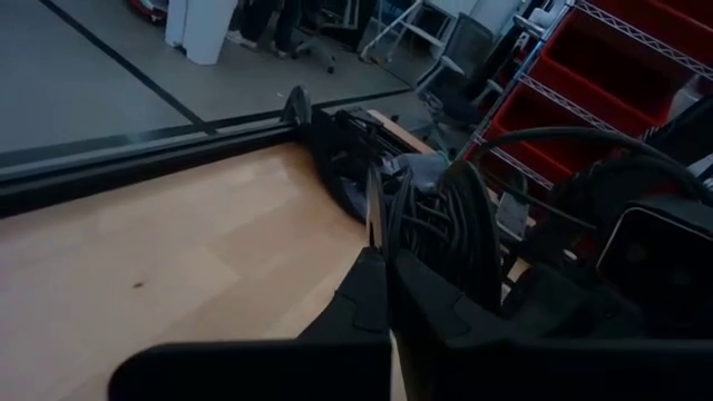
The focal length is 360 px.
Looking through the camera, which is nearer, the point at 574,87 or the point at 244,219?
the point at 244,219

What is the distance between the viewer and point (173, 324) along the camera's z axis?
230mm

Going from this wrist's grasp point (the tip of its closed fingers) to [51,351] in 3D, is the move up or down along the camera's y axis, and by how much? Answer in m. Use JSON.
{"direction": "down", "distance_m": 0.060}

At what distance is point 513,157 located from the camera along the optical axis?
1.728 metres

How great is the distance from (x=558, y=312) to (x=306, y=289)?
0.196m

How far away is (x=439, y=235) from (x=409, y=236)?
0.035 feet

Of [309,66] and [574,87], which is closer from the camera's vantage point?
[574,87]

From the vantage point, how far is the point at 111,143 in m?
1.498

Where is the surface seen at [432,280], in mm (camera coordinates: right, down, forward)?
(17, 17, 82)

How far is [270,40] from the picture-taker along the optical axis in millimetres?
3284

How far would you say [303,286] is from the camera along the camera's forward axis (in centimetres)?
30.5

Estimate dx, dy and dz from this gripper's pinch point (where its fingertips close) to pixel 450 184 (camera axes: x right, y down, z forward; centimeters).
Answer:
(2.5, -2.6, 2.9)

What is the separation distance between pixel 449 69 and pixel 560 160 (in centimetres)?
155.3

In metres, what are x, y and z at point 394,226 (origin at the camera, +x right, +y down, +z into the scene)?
(0.012, 0.008, 0.118)

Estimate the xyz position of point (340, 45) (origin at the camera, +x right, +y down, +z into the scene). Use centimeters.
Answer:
(-23.7, -201.7, 457.6)

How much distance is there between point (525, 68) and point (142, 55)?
85.96 inches

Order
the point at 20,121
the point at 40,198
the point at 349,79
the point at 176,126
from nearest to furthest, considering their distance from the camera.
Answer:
the point at 40,198 → the point at 20,121 → the point at 176,126 → the point at 349,79

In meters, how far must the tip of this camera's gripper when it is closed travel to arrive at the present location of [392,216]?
0.018

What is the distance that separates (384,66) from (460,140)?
2.204 m

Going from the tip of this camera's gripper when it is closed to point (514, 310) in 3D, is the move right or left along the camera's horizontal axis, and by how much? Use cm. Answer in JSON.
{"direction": "right", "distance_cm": 6.6}

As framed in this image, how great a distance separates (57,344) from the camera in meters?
0.194

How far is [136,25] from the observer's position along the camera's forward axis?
248.6cm

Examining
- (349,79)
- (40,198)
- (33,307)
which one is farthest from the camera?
(349,79)

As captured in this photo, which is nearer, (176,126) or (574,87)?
(574,87)

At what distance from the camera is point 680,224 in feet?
0.528

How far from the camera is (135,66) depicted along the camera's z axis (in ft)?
6.744

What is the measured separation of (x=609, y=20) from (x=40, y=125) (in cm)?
232.3
